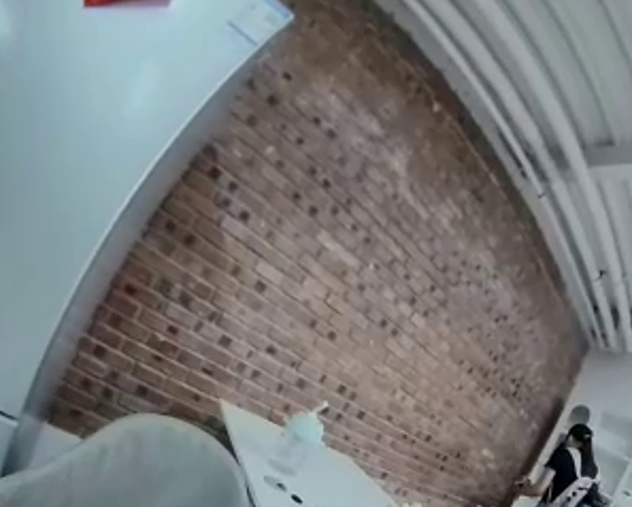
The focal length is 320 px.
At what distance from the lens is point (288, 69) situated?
1.248 m

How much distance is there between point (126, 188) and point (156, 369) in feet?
2.519

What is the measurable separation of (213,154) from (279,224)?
0.334m

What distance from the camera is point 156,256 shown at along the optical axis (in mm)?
1025

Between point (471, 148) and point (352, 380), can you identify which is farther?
point (471, 148)

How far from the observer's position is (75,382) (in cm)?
87.1

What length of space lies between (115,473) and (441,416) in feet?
5.556

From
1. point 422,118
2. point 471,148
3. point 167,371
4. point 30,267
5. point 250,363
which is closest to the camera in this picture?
point 30,267

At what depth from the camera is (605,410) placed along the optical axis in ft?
6.615

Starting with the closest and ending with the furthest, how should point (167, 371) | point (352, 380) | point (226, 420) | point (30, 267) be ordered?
point (30, 267), point (226, 420), point (167, 371), point (352, 380)

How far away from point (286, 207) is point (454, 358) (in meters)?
1.201

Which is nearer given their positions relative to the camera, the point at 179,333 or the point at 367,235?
the point at 179,333

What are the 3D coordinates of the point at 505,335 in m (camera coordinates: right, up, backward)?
(1.215, -0.460, -1.831)

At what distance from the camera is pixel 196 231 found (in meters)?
1.087

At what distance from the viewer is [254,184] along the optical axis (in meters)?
1.179

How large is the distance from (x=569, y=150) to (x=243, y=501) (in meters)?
1.956

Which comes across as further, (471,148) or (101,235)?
(471,148)

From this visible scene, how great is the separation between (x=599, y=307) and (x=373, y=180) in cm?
226.2

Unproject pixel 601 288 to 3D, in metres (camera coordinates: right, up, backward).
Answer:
(2.083, -0.106, -1.927)

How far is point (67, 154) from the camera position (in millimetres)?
423

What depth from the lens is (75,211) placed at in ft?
1.401

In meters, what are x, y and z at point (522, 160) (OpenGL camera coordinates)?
(1.106, 0.568, -1.657)

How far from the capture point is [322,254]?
1285 millimetres
